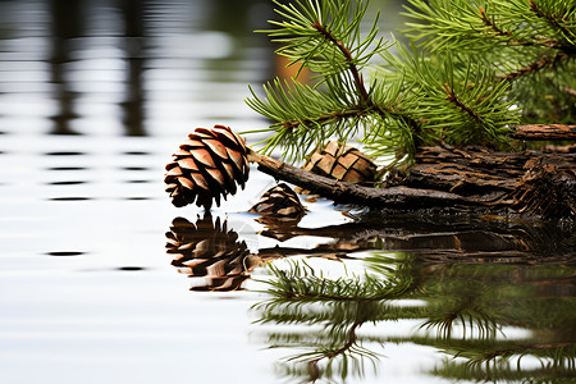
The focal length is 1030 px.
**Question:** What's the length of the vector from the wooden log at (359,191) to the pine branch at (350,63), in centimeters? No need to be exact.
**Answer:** Around 9 cm.

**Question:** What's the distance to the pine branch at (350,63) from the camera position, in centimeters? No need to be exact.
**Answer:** Depth: 70 cm.

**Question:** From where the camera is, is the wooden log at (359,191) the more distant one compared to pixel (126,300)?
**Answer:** Yep.

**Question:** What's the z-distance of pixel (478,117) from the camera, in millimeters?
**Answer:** About 705 mm from the camera.

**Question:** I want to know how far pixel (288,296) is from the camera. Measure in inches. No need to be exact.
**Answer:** I'd say 21 in.

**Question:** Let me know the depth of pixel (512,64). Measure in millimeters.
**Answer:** Somewhere near 862 mm.

